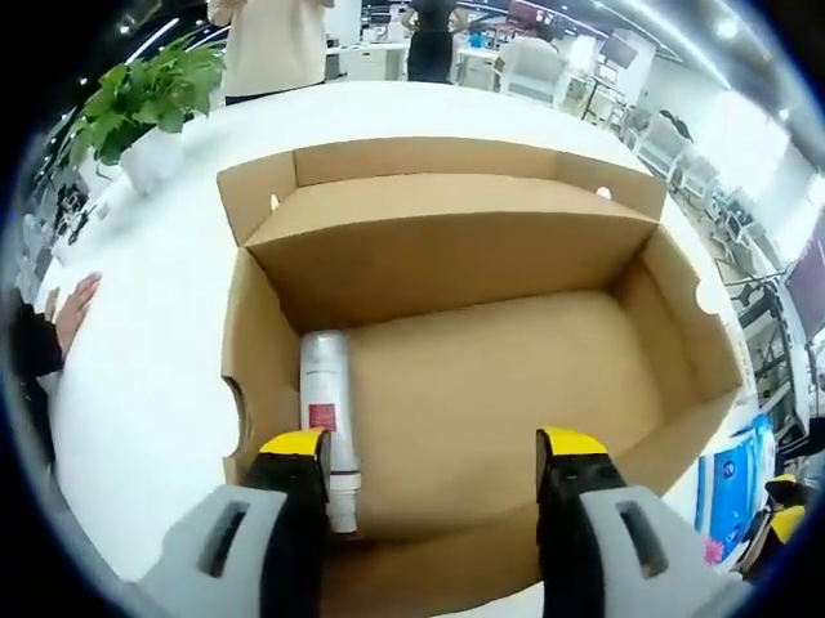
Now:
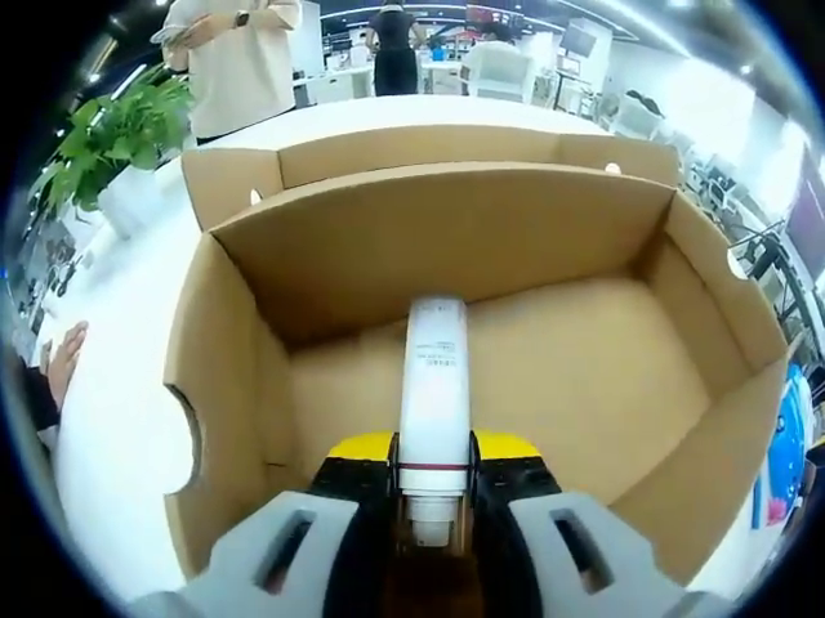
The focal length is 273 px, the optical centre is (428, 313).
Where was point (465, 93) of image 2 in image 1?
[497, 85]
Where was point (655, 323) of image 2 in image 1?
[622, 348]
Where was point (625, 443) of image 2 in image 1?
hidden
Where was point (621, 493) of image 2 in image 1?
hidden
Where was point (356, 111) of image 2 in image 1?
[383, 94]
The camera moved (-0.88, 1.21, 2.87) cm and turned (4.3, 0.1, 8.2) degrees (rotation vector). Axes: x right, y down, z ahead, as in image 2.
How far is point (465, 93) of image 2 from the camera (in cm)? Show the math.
Match in image 1: (497, 85)
Lens distortion: too large to triangulate
Depth by eye ≈ 166.2 cm
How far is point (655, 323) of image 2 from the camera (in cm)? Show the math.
Match in image 1: (622, 348)
Lens distortion: too large to triangulate
Depth by eye ≈ 16.0 cm
